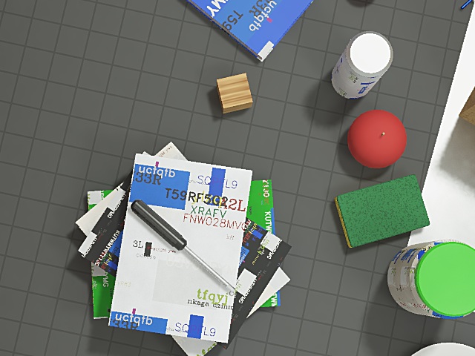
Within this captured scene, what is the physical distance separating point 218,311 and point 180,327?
1.82 inches

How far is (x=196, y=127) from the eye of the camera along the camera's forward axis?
1.14m

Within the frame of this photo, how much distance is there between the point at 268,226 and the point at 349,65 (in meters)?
0.23

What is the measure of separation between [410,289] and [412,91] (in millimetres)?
279

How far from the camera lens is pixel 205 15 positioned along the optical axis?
115.8 cm

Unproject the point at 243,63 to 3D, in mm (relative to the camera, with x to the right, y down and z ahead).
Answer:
(8, -145, 1153)

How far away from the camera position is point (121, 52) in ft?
3.77

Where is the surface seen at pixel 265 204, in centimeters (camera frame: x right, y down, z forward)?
(3.4, 3.2, 111.7)

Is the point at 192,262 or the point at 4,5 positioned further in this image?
the point at 4,5

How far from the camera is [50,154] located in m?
1.13

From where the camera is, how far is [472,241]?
113.7 centimetres

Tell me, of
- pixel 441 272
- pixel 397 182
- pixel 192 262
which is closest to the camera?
pixel 441 272

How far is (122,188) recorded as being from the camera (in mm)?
1082

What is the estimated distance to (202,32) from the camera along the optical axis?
115.5 cm

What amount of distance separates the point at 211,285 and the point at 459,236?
0.32m

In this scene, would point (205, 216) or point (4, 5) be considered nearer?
point (205, 216)

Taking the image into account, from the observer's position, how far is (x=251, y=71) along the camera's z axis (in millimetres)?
1152
